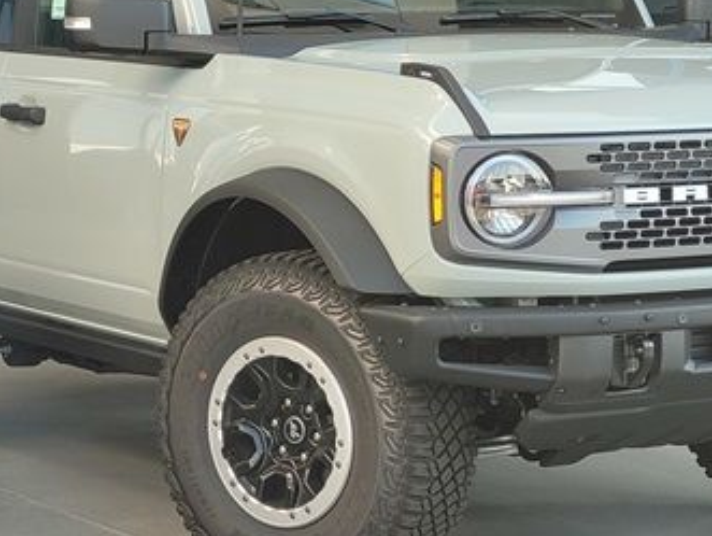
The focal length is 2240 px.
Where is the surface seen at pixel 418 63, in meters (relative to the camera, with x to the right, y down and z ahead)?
(0.15, -0.49, 5.36)

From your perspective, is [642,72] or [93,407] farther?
[93,407]

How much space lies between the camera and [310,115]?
554 cm

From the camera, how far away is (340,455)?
5385 millimetres

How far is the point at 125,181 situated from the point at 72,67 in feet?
1.56

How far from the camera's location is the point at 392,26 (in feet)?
20.6

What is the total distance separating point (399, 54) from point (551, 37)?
0.69 meters

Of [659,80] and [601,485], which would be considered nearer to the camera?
[659,80]

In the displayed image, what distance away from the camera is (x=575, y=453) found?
5.51 meters

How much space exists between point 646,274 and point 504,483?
1.93 meters

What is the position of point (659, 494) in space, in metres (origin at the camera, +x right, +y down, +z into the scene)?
(0.93, 0.70, 6.89)

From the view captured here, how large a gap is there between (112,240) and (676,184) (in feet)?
5.74

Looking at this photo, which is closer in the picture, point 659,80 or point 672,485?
point 659,80

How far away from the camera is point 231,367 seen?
18.3ft

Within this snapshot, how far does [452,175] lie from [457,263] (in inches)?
8.2

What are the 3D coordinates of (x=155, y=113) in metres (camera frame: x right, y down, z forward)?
(-0.55, -0.42, 6.10)

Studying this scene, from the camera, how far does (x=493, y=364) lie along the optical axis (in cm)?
520

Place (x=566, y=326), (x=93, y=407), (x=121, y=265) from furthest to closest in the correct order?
(x=93, y=407) > (x=121, y=265) > (x=566, y=326)

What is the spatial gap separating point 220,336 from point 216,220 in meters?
0.46

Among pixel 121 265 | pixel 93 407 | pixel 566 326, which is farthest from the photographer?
pixel 93 407

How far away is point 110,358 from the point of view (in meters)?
6.42

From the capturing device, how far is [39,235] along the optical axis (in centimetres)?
662

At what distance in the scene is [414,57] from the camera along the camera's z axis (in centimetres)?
581
